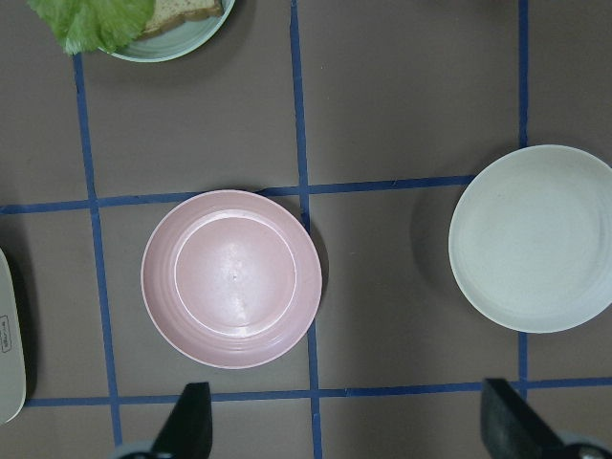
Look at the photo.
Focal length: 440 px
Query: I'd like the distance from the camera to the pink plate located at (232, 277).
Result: 51 centimeters, roughly.
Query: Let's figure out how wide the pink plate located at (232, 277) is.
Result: Approximately 21 centimeters.
